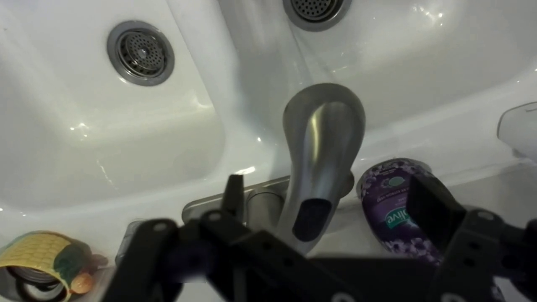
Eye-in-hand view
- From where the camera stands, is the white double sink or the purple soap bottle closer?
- The purple soap bottle.
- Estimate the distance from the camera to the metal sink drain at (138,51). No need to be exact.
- 543 mm.
